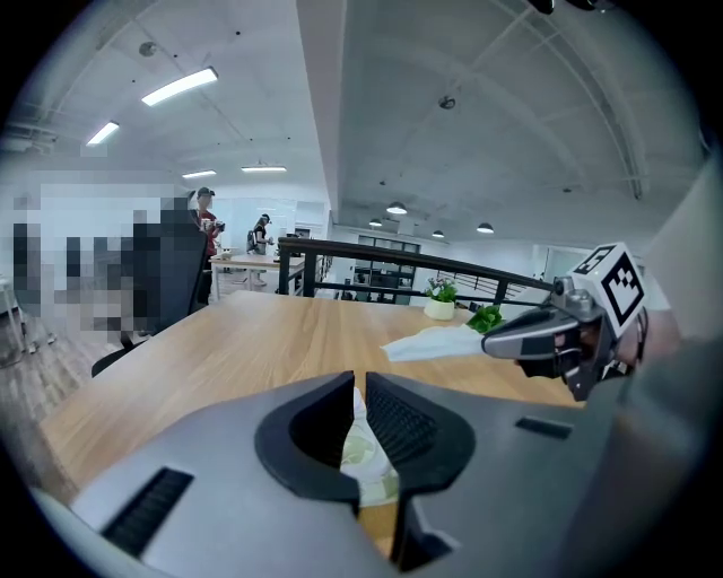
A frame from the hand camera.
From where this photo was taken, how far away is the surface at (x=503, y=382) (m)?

0.305 m

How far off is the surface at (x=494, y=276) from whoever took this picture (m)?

1.063 m

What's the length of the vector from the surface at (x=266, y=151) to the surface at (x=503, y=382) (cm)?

591.3 cm

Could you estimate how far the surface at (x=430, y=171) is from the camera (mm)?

3840 mm

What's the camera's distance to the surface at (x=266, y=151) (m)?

3.568 m

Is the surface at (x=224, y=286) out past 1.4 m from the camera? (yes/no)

yes

